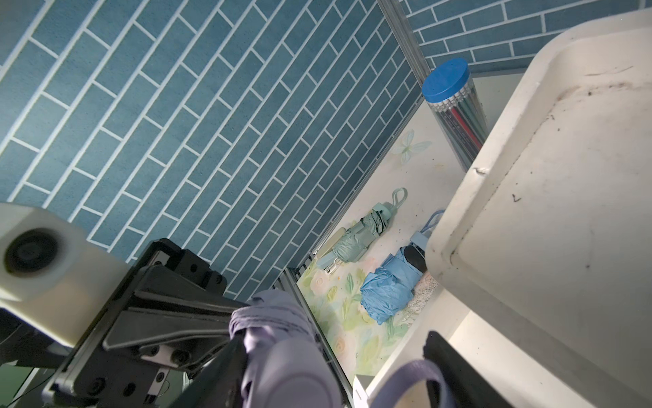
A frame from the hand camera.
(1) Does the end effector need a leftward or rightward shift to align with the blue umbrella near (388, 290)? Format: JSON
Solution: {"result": "right"}
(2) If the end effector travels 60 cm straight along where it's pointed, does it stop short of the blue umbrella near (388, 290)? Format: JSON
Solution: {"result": false}
